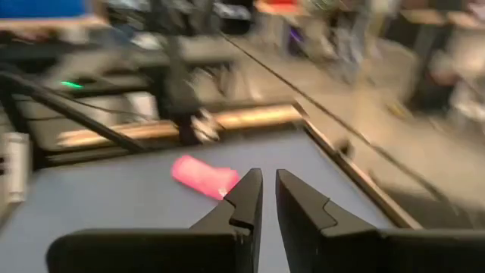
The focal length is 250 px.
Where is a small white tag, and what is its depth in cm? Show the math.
Position in the image: (16, 142)
Opposite edges: (17, 133), (17, 202)
Size in the image = 202 - 133 = 69 px
Real size: about 16.7 cm
Depth = focal length * real size / size in the image = 250 * 16.7 / 69 = 60.5 cm
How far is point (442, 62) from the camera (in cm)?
267.3
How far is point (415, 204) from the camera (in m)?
0.58
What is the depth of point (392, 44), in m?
3.21
